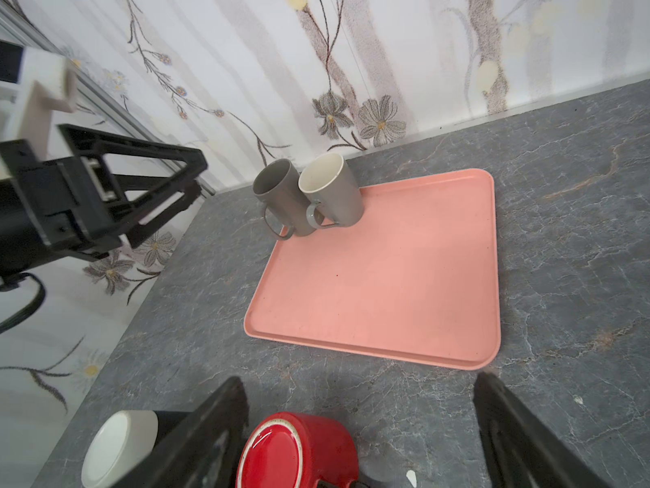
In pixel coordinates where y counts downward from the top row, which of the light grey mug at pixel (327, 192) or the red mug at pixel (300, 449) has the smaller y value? the light grey mug
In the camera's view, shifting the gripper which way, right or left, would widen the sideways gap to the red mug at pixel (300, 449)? right
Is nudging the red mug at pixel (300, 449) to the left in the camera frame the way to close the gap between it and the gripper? no
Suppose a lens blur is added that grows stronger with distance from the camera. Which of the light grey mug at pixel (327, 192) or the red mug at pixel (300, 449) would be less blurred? the red mug
